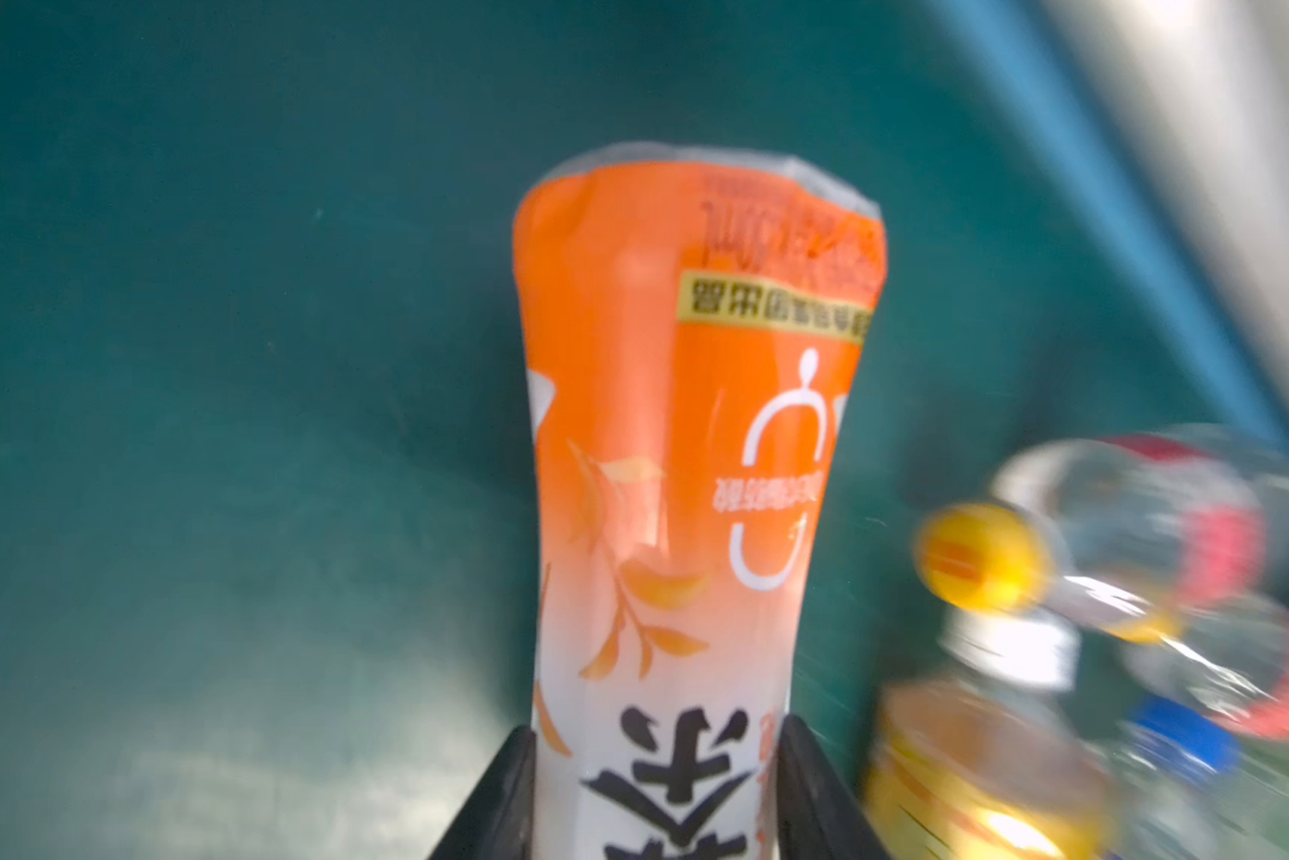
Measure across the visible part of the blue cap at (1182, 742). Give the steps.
Physical span ≈ 2.7 cm
Edges: (1167, 768), (1199, 715)
Span in the image = √((1199 − 1167)² + (768 − 715)²) = 62 px
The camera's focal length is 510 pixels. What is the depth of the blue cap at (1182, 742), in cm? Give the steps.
Distance from the camera = focal length × physical span ÷ span in the image = 510 × 2.7 ÷ 62 = 22.2 cm
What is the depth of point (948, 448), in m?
0.197
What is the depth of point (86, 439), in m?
0.102
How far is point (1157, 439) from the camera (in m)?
0.186
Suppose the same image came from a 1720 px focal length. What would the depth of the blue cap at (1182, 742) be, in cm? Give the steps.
Distance from the camera = focal length × physical span ÷ span in the image = 1720 × 2.7 ÷ 62 = 74.9 cm
